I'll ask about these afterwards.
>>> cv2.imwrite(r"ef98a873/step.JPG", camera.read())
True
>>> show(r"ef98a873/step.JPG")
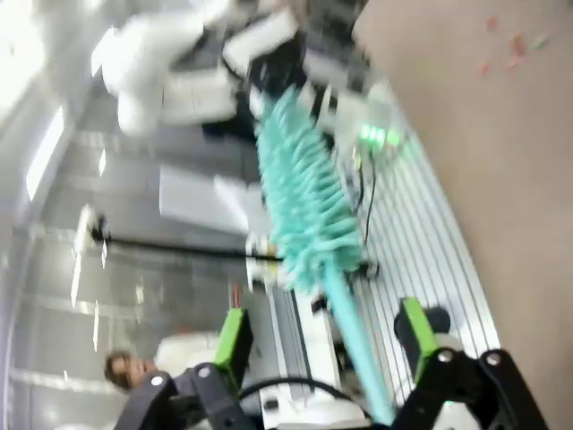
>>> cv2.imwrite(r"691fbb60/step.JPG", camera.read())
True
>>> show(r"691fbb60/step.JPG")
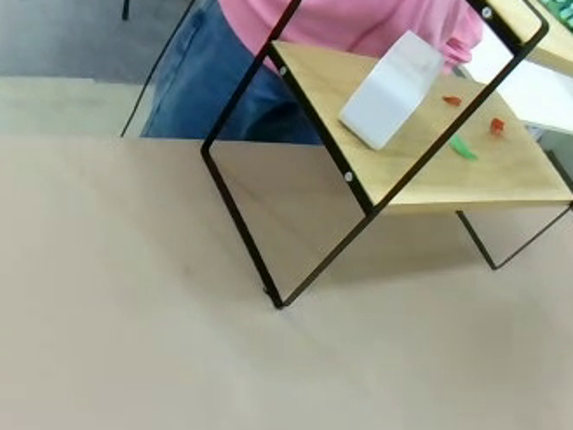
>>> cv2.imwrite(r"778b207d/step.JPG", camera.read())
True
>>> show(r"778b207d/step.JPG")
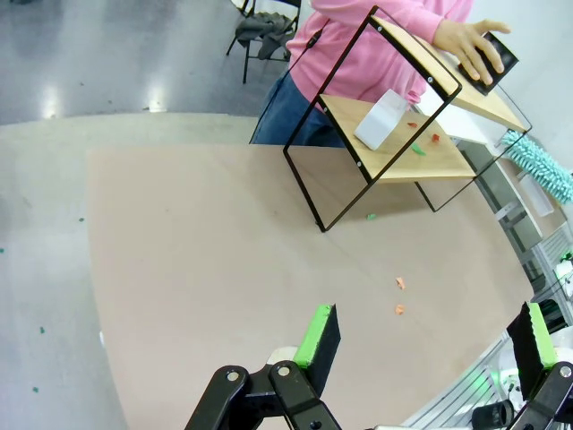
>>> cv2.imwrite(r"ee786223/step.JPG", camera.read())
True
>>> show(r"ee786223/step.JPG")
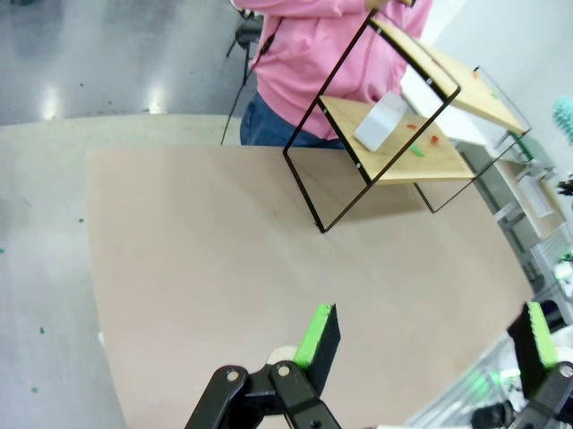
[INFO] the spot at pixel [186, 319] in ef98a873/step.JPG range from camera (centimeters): 251
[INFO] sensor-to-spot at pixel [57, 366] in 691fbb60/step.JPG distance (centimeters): 50
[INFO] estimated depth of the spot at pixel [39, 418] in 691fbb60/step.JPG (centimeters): 46
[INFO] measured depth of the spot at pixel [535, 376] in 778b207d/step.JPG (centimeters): 8
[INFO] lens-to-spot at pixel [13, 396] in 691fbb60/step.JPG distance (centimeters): 46
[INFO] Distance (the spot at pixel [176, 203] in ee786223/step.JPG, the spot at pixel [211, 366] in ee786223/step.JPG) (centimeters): 29
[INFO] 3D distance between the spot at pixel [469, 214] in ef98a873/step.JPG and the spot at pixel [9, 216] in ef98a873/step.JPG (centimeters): 309
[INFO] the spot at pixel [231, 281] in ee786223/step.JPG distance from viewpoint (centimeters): 54
